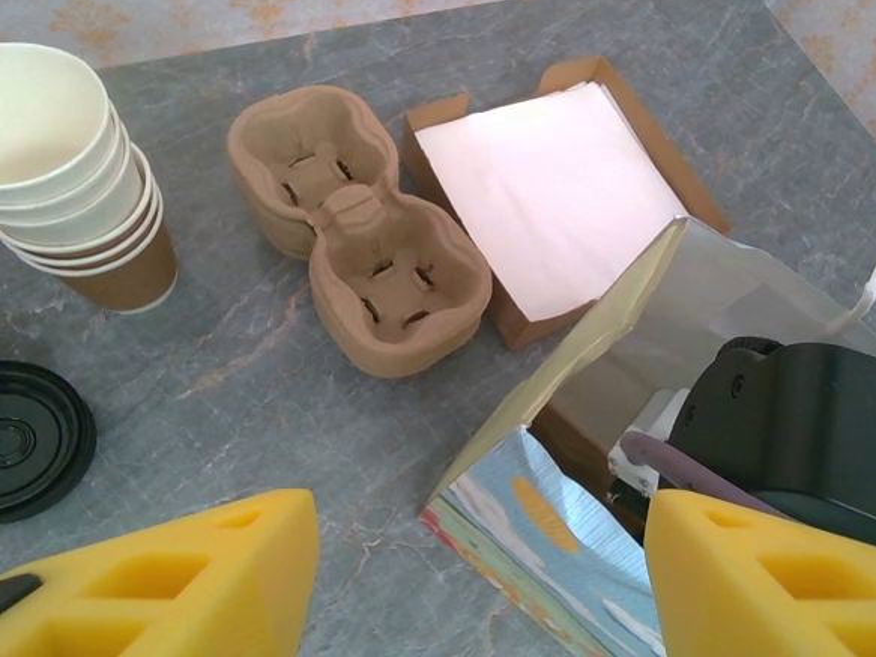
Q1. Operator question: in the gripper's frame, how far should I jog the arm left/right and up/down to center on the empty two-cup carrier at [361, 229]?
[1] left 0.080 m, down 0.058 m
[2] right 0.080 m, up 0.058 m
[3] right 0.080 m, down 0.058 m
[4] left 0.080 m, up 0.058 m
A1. [1]

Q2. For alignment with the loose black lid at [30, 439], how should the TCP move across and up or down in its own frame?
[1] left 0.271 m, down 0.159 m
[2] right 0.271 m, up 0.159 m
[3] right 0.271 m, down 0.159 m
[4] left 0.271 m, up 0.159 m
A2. [1]

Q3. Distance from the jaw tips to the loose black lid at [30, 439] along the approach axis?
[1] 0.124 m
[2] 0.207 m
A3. [2]

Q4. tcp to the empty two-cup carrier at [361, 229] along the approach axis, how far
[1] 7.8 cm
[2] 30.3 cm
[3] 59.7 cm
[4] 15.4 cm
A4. [2]

